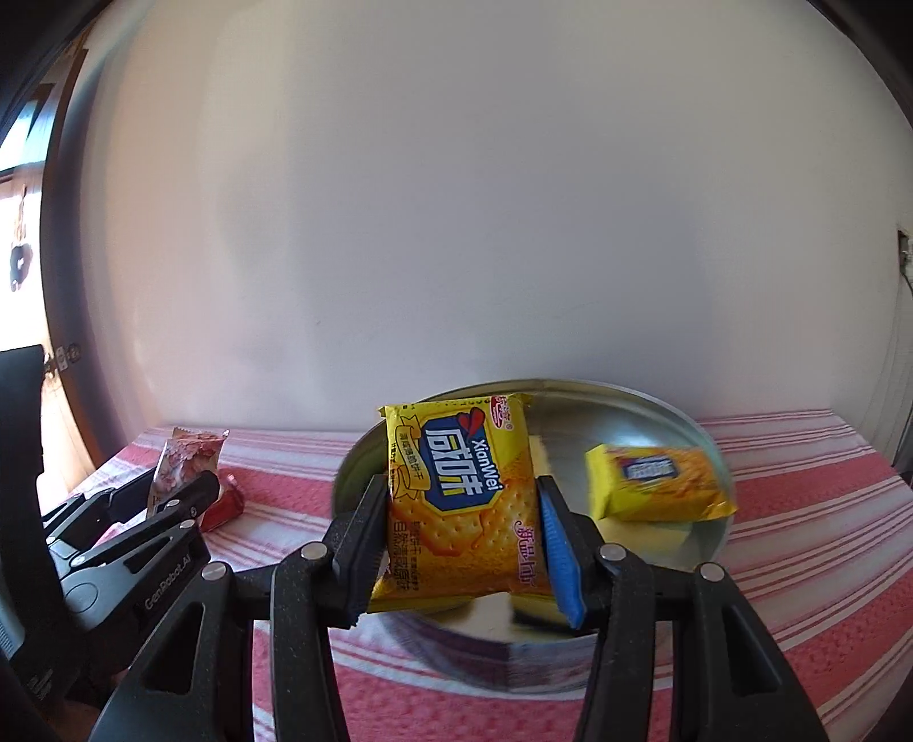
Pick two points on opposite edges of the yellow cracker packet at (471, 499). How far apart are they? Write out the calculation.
Real size ≈ 4.6 cm
Edges: (388, 509), (537, 492)
Size in the image = √((537 − 388)² + (509 − 492)²) = 150 px
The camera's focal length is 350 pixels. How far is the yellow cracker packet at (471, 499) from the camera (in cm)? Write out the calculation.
Distance = focal length × real size ÷ size in the image = 350 × 4.6 ÷ 150 = 10.7 cm
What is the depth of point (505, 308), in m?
0.361
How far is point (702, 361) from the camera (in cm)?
34.5
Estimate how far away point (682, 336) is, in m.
0.339
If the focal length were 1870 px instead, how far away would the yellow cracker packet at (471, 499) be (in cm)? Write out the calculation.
Distance = focal length × real size ÷ size in the image = 1870 × 4.6 ÷ 150 = 57.3 cm
